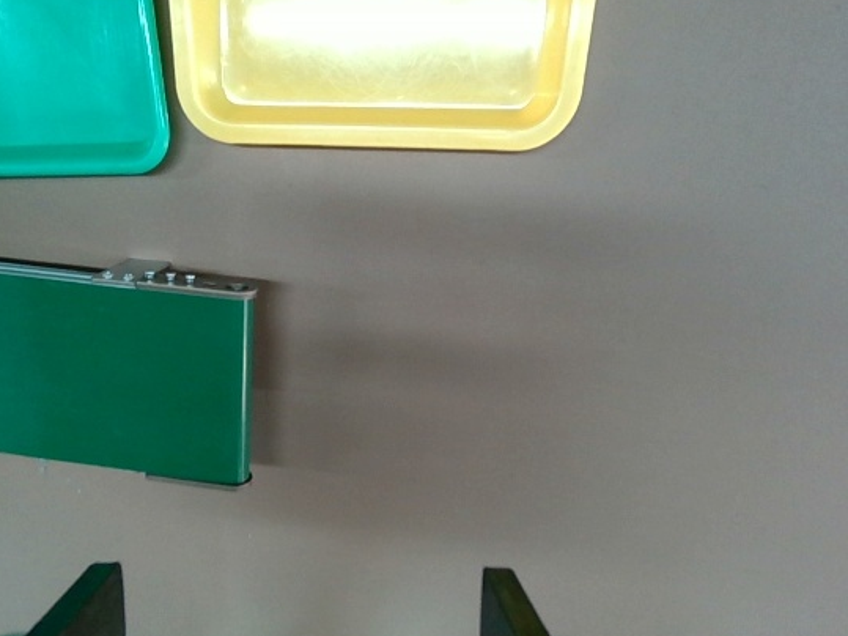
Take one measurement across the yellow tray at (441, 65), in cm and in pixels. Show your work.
True size ≈ 26.2 cm
Opposite edges: (176, 65), (584, 65)
Apparent size = 584 - 176 = 408 px
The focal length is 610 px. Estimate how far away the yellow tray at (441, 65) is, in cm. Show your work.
Distance from the camera = focal length · true size / apparent size = 610 · 26.2 / 408 = 39.2 cm
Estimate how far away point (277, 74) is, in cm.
42.0
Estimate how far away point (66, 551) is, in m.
0.607
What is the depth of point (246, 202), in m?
0.457
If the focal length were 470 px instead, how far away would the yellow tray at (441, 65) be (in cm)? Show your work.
Distance from the camera = focal length · true size / apparent size = 470 · 26.2 / 408 = 30.2 cm
